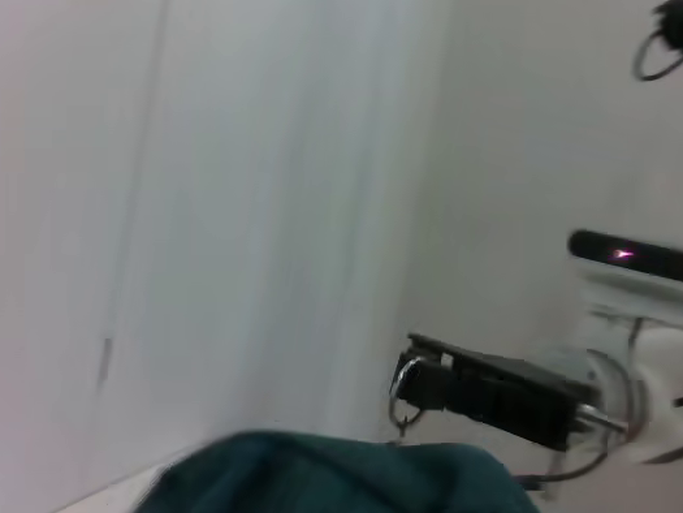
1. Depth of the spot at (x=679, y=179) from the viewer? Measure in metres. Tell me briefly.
In camera coordinates, the spot at (x=679, y=179) has a depth of 1.610 m.
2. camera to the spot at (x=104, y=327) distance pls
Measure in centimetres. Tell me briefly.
Relative to the camera, the spot at (x=104, y=327) sits at a depth of 66.3 cm.
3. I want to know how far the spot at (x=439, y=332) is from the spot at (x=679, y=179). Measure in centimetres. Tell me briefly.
Between the spot at (x=439, y=332) and the spot at (x=679, y=179), the distance is 58.6 cm.
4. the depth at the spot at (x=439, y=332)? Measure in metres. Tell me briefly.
The distance from the camera to the spot at (x=439, y=332) is 1.732 m.
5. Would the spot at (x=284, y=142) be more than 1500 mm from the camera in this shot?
no
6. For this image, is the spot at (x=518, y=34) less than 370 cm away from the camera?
yes
